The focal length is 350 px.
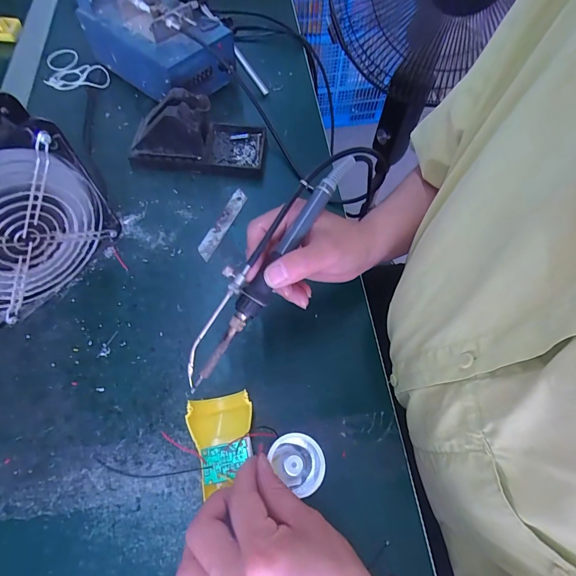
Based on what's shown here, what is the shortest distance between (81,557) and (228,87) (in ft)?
1.785

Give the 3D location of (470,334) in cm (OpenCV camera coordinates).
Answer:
(11.5, 2.9, 22.2)

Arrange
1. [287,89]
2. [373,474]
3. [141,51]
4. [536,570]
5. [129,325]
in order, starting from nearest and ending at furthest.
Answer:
[536,570] < [373,474] < [129,325] < [141,51] < [287,89]

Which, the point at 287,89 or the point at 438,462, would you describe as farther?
the point at 287,89

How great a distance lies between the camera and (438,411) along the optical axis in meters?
0.238

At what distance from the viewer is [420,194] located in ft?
1.076

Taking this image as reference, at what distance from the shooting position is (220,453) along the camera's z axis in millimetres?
271

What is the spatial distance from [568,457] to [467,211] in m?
0.151

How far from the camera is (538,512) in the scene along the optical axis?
6.97 inches

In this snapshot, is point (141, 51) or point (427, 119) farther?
point (141, 51)

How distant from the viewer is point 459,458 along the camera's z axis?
0.725 feet

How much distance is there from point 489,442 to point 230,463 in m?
0.179

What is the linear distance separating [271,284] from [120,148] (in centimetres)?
31.3

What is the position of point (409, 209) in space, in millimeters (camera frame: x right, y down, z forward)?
(108, -70, 313)

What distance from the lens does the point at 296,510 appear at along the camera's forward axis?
220mm

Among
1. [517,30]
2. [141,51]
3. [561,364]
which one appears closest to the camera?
[561,364]

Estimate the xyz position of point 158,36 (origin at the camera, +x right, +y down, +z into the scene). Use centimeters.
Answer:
(-15.4, -29.9, 41.7)

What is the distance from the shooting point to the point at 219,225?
15.58 inches

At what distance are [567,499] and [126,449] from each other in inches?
11.66

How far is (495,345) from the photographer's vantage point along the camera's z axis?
0.208 metres

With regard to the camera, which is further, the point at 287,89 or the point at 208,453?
the point at 287,89

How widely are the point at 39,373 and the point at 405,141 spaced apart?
70.3 centimetres

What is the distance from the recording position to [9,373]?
315 mm
